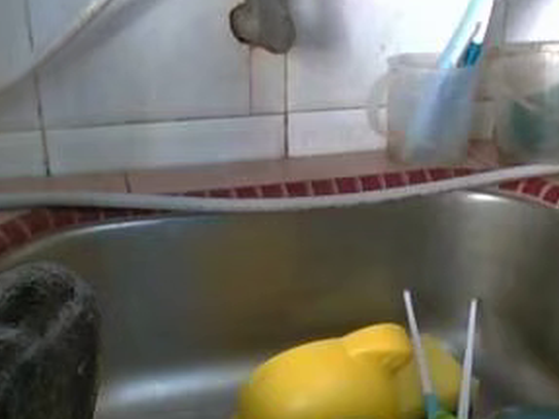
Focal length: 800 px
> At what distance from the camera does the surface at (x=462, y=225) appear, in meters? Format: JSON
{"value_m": 0.602}
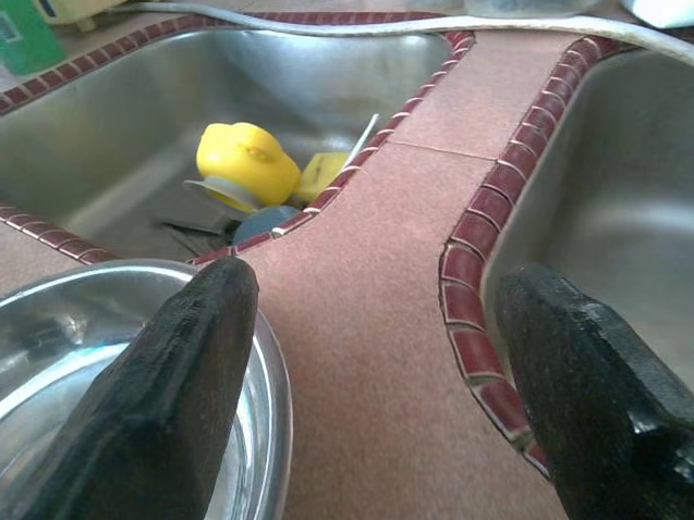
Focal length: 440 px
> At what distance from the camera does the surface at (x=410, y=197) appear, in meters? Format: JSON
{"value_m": 0.203}
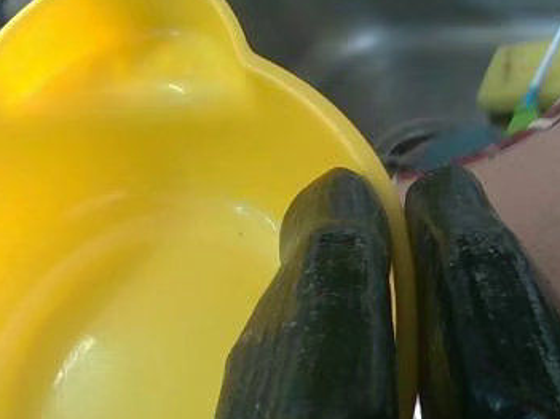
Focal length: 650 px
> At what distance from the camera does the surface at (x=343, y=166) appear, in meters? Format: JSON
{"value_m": 0.108}
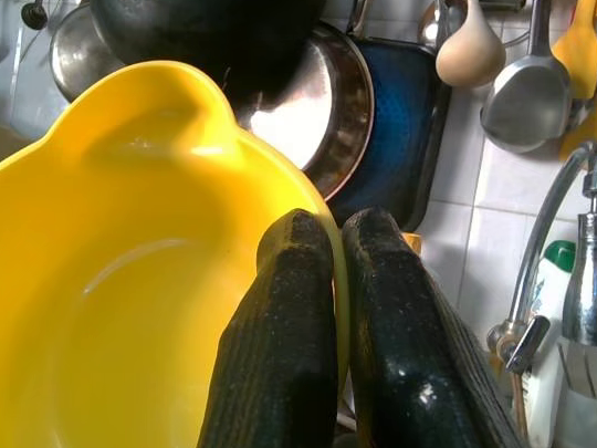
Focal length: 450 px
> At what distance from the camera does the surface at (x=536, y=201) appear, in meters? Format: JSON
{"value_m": 0.573}
